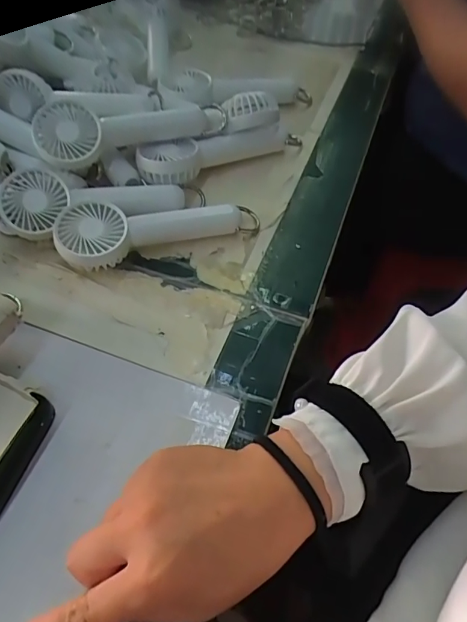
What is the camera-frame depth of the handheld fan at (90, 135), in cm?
40.6
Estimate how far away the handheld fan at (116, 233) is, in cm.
37.8
